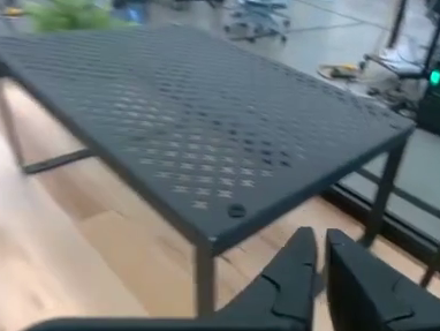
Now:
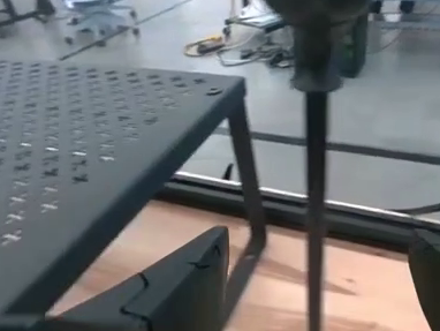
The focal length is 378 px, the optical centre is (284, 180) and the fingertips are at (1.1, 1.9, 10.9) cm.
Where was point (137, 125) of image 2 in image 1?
[329, 131]
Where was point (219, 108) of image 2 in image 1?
[392, 141]
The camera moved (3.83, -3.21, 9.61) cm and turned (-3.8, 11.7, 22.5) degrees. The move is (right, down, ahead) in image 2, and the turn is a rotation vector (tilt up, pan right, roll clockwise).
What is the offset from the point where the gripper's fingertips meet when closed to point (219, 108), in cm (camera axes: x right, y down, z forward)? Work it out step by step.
Match in image 1: (392, 141)
Lens distortion: small
With the camera's turn undone = (392, 141) rotated by (3.8, -11.7, -22.5) degrees = (288, 95)
Parallax in x = 288 - 219 = 69 px
Pixels from centre = 288 - 284 = 4 px
Depth = (focal length * move right - pixels from centre * move ahead) / parallax = (378 * 3.83 - 4 * 9.61) / 69 = (1447.74 - 38.44) / 69 = 1409.3 / 69 = 20.4 cm
Right of the camera = (x - centre x) * depth / focal length = (219 - 284) * 20.4 / 378 = -3.5 cm
Down from the camera = (y - centre y) * depth / focal length = (108 - 180) * 20.4 / 378 = -3.9 cm
From the fingertips = (right, down, depth) - fingertips = (-3.5, -3.9, 20.4) - (1.1, 1.9, 10.9) = (-4.6, -5.8, 9.5) cm
Between the fingers? no
